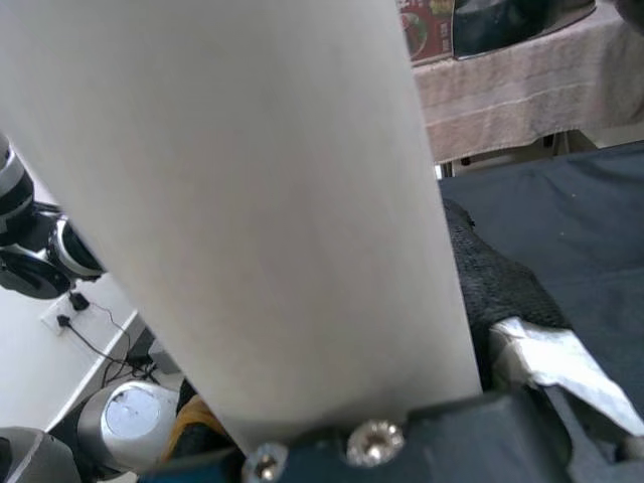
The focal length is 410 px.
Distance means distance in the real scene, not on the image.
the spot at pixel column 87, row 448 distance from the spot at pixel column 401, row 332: 0.384 m.
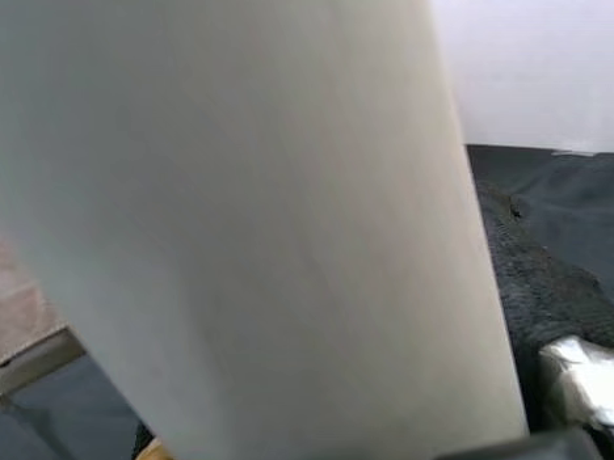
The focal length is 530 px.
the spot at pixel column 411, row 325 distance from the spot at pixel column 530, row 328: 0.022 m.
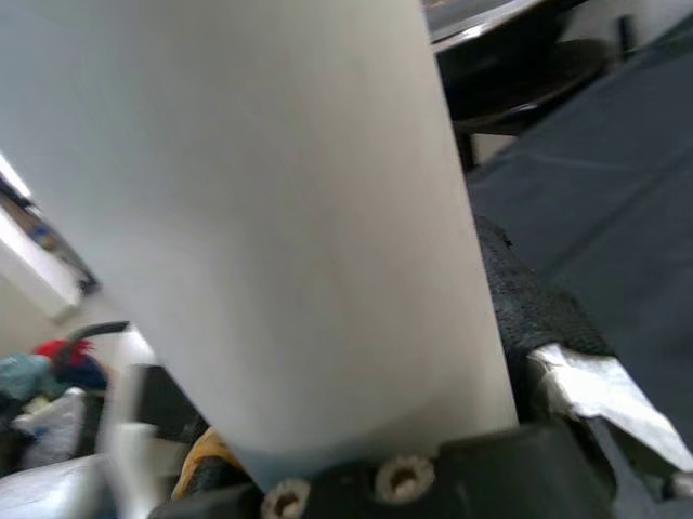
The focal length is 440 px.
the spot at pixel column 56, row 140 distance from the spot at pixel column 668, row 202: 0.355 m.
